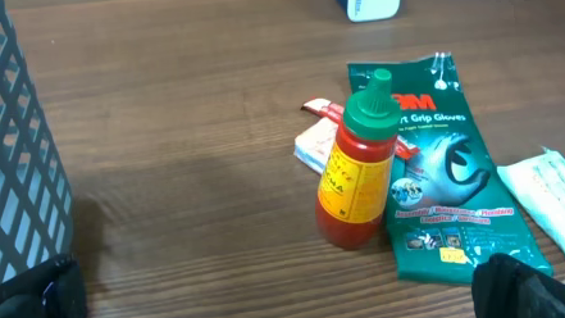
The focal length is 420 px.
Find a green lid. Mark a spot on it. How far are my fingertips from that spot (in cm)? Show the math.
Where the fingertips would meet: pixel (282, 275), depth ≈ 9.5 cm
Green lid: pixel (370, 109), depth ≈ 28.7 cm
Ahead = object depth − fingertip depth = 28.7 − 9.5 = 19.2 cm
Right of the fingertips ≈ 5.9 cm
Down from the fingertips ≈ -4.7 cm
Distance = √(ahead² + right² + down²) = √(19.2² + 5.9² + (-4.7)²) = 20.6 cm
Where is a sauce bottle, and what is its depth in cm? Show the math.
Pixel: (354, 185)
Edge pixels: (330, 151), (391, 165)
Apparent size = √((391 − 330)² + (165 − 151)²) = 63 px
Physical size ≈ 4.7 cm
Depth = focal length × physical size / apparent size = 420 × 4.7 / 63 = 31.3 cm
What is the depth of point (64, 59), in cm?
57.7
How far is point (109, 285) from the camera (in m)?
0.354
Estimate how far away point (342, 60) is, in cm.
58.7
